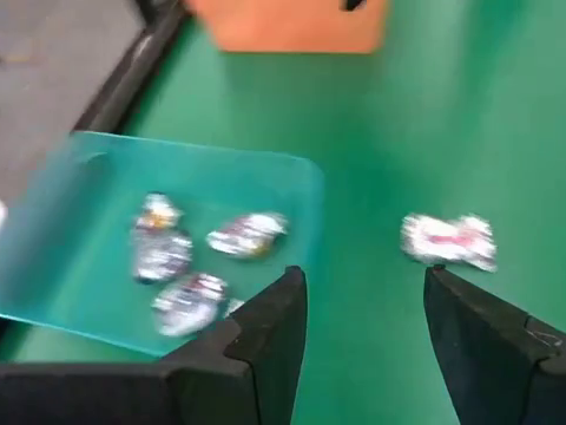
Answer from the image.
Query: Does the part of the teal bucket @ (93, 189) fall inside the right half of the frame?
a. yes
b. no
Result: b
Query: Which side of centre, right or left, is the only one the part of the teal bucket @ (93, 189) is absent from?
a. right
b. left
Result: a
